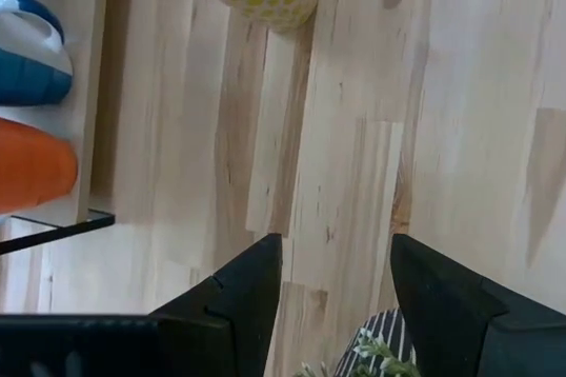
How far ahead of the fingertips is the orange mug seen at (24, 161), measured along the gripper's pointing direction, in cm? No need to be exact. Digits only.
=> 17
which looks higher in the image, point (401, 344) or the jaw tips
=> the jaw tips
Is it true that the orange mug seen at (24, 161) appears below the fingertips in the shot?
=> no
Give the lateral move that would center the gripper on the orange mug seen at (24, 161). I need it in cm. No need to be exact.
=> 24 to the left
